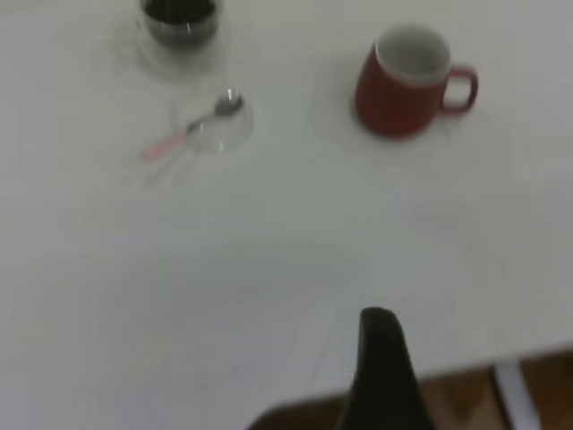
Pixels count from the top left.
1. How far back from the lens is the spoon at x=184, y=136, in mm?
581 mm
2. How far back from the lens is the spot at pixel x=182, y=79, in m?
0.618 m
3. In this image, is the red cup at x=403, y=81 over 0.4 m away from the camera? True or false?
true
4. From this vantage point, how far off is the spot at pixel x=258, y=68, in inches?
25.1 in
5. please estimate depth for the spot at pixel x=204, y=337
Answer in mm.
484 mm
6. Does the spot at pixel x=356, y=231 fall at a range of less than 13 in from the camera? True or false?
false
